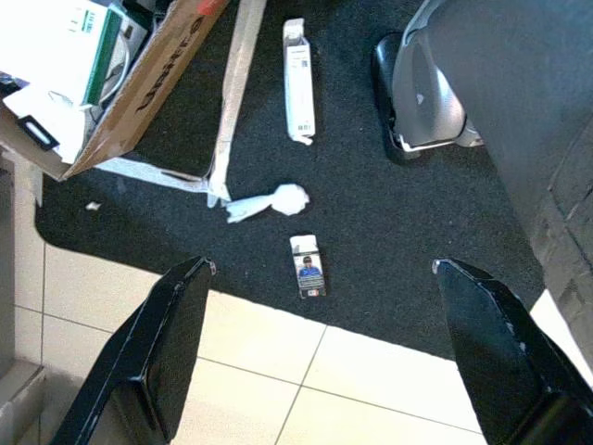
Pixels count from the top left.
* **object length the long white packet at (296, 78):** 17.5 cm
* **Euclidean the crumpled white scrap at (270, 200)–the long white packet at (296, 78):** 19.6 cm
